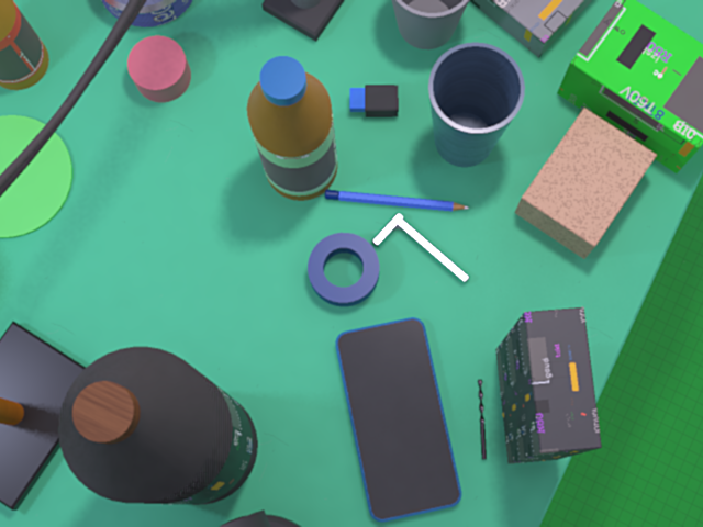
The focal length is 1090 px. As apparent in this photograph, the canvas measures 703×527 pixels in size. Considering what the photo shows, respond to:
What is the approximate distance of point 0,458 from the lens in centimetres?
83.2

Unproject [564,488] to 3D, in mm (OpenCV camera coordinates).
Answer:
(279, 295, 1421)

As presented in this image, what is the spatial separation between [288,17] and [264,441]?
34.9 cm

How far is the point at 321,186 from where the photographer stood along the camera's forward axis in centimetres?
86.6

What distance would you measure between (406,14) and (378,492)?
36.8 centimetres

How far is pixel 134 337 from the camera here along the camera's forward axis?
0.866 meters

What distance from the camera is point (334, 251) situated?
2.841 ft

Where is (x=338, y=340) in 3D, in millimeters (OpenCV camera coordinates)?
(-10, 61, 853)

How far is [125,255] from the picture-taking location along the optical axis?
88.1cm

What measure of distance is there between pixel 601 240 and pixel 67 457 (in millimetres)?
464

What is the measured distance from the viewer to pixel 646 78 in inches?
32.90

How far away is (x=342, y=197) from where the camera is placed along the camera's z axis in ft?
2.886

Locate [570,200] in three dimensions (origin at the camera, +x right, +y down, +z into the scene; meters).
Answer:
(0.170, -0.049, 0.837)

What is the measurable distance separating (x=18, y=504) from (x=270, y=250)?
0.890 ft

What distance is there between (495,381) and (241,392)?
0.200 metres

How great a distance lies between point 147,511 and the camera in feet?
2.743

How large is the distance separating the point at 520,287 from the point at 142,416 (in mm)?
396

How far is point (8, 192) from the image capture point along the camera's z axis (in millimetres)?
890
